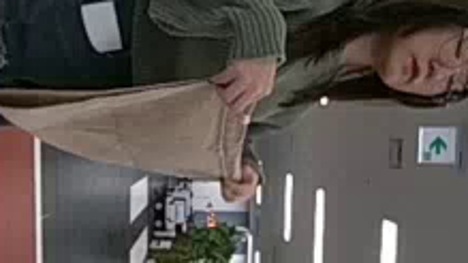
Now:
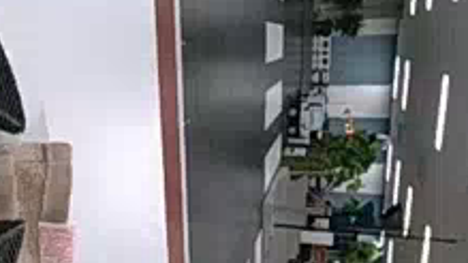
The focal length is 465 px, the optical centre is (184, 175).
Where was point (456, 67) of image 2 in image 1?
[296, 167]
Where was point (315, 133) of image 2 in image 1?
[180, 226]
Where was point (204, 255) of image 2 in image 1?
out of view
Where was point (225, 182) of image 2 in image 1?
out of view
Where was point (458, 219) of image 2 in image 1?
out of view
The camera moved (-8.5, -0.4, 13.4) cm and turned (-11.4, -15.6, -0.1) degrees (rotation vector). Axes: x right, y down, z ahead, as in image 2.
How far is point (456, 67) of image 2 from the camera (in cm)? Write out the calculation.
In image 1: (296, 167)
Lens distortion: small
With the camera's turn undone = (296, 167) rotated by (11.4, 15.6, 0.1) degrees = (449, 66)
Parallax in x = 449 − 456 = -7 px, too small to triangulate
Depth by eye ≈ 715.0 cm
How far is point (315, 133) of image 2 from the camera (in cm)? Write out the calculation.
In image 1: (180, 226)
Lens distortion: small
With the camera's turn undone = (180, 226) rotated by (11.4, 15.6, 0.1) degrees = (310, 133)
Parallax in x = 310 − 315 = -5 px, too small to triangulate
Depth by eye ≈ 935.4 cm
